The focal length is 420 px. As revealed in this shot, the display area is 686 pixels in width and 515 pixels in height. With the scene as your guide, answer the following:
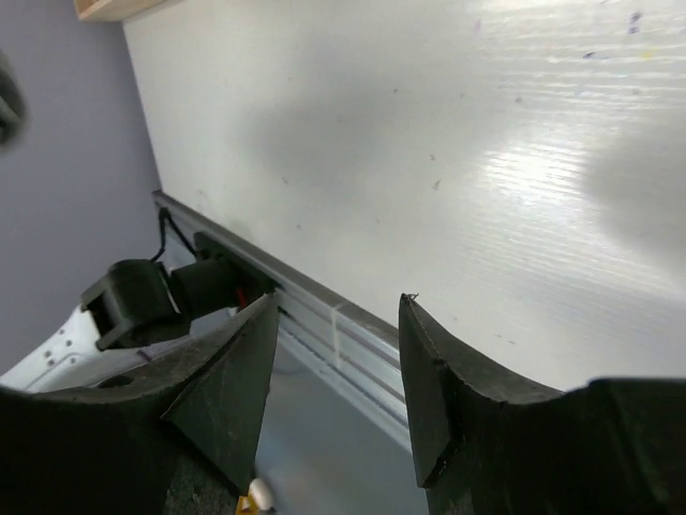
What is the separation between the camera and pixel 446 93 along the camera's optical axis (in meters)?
0.205

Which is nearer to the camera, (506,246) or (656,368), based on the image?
(656,368)

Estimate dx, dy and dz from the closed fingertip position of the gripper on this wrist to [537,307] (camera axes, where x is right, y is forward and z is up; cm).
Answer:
(9.5, 5.3, -0.7)

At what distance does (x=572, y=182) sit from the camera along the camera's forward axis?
0.561 ft

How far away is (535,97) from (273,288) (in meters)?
0.319

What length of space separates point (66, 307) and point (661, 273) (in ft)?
2.561

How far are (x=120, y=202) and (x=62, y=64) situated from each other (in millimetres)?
205

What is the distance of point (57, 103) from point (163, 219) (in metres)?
0.212

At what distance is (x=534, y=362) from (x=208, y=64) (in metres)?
0.377

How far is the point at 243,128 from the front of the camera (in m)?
0.383

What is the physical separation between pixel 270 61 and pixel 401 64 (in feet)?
0.448

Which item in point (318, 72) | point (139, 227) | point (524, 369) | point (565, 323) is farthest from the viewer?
point (139, 227)

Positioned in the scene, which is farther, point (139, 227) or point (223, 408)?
point (139, 227)

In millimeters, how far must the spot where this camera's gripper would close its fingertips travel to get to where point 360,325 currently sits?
181

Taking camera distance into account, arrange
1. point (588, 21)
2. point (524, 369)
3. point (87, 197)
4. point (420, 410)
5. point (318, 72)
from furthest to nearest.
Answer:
point (87, 197), point (318, 72), point (524, 369), point (588, 21), point (420, 410)

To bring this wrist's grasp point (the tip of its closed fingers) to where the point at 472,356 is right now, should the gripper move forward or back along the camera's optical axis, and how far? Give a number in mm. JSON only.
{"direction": "back", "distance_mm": 57}

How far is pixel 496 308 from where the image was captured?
0.222 m

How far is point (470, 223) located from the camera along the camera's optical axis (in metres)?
0.218

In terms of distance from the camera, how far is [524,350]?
21.6 cm

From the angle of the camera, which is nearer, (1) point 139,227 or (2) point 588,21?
(2) point 588,21

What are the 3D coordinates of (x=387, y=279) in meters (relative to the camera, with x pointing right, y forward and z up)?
(0.024, 0.286, -0.016)

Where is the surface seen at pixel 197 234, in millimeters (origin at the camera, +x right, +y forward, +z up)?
(-202, 553, 27)

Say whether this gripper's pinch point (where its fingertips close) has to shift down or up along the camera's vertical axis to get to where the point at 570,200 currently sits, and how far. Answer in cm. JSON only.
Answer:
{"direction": "up", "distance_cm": 4.1}

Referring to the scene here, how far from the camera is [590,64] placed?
0.153 m

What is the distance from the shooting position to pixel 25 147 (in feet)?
1.894

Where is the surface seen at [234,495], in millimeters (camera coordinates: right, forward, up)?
(-28, 98, -56)

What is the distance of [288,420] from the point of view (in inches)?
20.75
